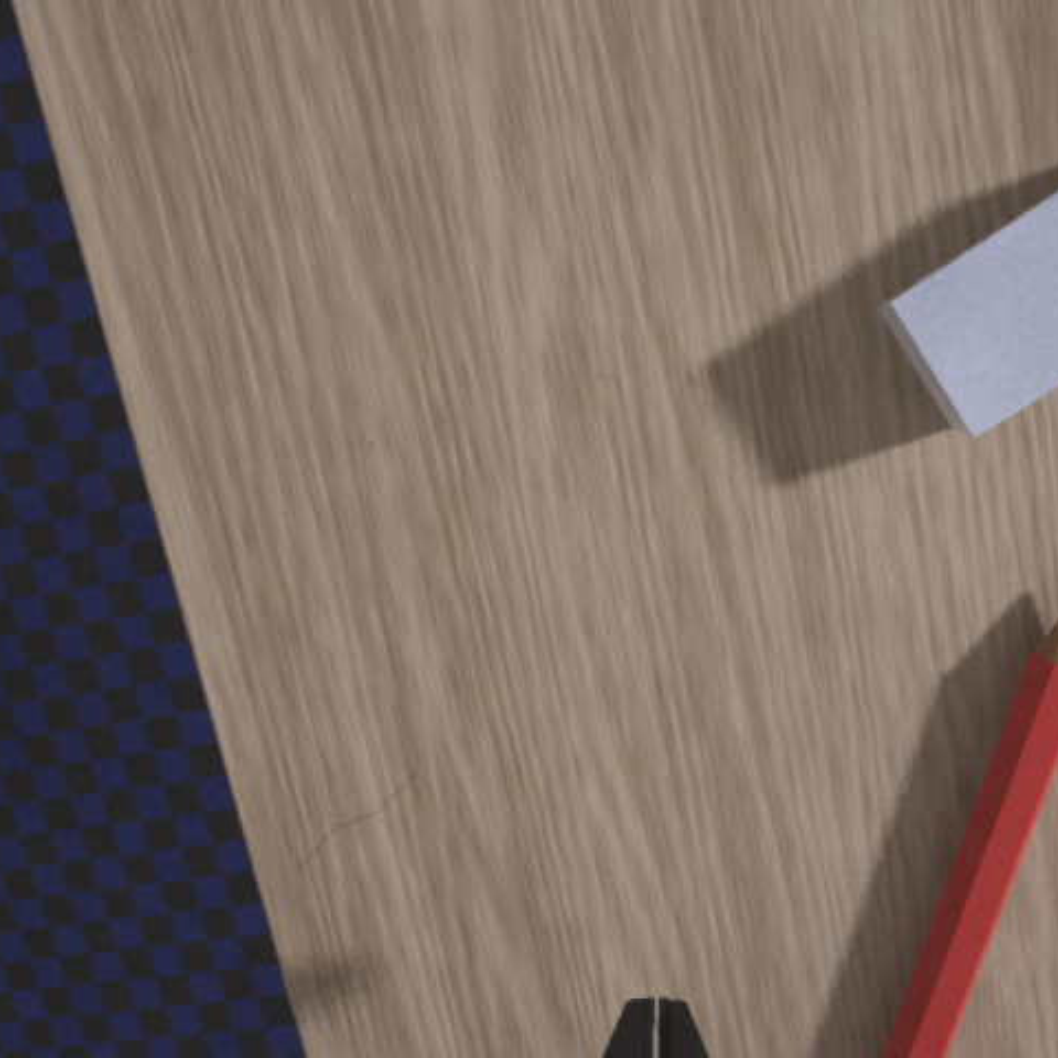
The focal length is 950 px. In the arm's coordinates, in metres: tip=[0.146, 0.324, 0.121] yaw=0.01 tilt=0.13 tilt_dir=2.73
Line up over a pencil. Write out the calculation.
Pencil: at (997, 834)
Going straight down, the gripper lands at: (681, 870)
Gap right in the picture ≈ 0.051 m
Gap up in the picture ≈ 0.015 m
Picture right, in the arm's axes = (cos(yaw), sin(yaw)) = (cos(0.01), sin(0.01)) = (1.000, 0.010)
Picture up, in the arm's axes = (-sin(yaw), cos(yaw)) = (-0.010, 1.000)
Move = gap right · picture right + gap up · picture up = 0.051 · (1.000, 0.010) + 0.015 · (-0.010, 1.000) = (0.051, 0.016) m
Goal = tip + move = (0.146, 0.324) + (0.051, 0.016) = (0.197, 0.340) m
Distance to move = √(0.051² + 0.016²) = 0.053 m
Lined up before the move (within 0.02 m)? 0.053 ≥ 0.02, so no
